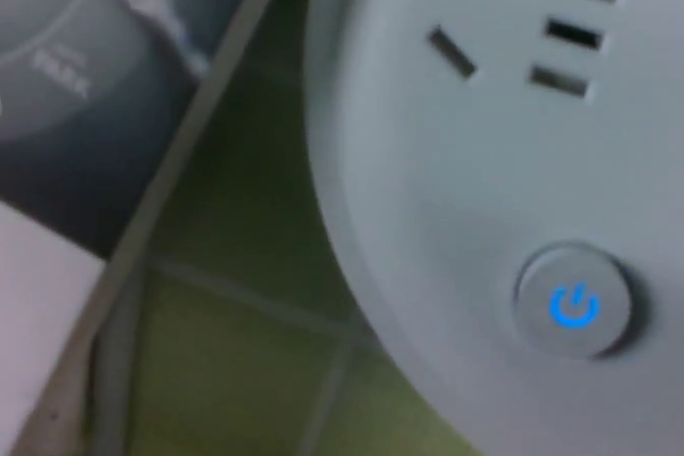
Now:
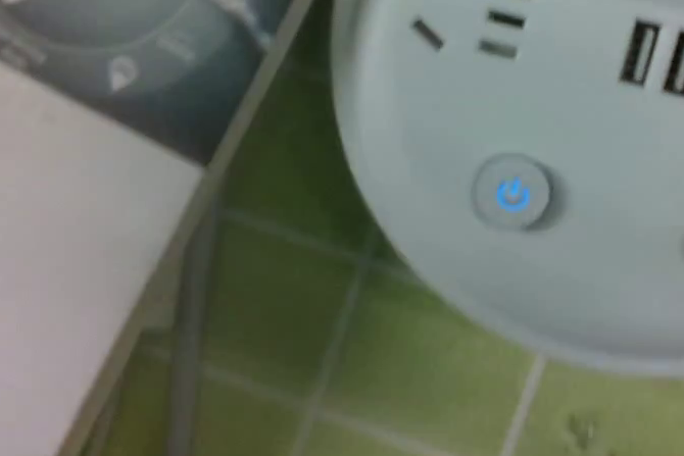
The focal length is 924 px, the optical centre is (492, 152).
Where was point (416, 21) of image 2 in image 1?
[433, 33]
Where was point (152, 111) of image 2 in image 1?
[26, 169]
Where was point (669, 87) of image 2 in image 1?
out of view
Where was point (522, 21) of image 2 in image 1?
[597, 38]
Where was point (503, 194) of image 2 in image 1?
[562, 305]
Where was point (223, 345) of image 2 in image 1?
[159, 440]
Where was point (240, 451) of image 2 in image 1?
out of view
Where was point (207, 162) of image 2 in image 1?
[110, 252]
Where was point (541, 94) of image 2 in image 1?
[623, 151]
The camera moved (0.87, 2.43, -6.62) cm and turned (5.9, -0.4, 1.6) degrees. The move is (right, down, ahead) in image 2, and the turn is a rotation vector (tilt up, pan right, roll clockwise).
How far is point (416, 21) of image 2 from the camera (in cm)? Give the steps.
Same point in image 1: (433, 33)
Lens distortion: small
With the camera's turn undone = (433, 33) rotated by (-5.9, 0.4, -1.6) degrees = (438, 130)
Shift in y = 130 − 21 = 109 px
Pixels from centre = 130 − 152 = -22 px
Depth = (focal length × move down − pixels from centre × move ahead) / shift = (924 × 2.43 − (-22) × (-6.62)) / 109 = (2245.32 − 145.64) / 109 = 2099.68 / 109 = 19.3 cm
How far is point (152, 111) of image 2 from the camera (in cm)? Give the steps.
Same point in image 1: (26, 169)
Lens distortion: small
With the camera's turn undone = (26, 169) rotated by (-5.9, 0.4, -1.6) degrees = (32, 277)
Shift in y = 277 − 111 = 166 px
Pixels from centre = 277 − 152 = 125 px
Depth = (focal length × move down − pixels from centre × move ahead) / shift = (924 × 2.43 − 125 × (-6.62)) / 166 = (2245.32 − (-827.5)) / 166 = 3072.82 / 166 = 18.5 cm
